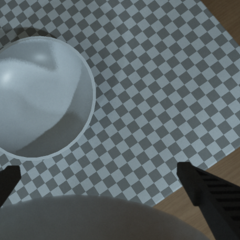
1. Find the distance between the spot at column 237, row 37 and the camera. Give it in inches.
Approximately 44 inches.
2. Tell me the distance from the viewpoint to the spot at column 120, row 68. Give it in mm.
The depth is 255 millimeters.
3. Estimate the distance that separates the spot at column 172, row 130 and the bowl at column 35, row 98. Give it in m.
Roughly 0.15 meters in a straight line.
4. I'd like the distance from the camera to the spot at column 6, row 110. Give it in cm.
The camera is 25 centimeters from the spot at column 6, row 110.
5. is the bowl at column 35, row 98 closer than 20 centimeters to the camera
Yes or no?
no
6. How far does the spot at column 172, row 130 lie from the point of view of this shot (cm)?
Maybe 24 centimeters.
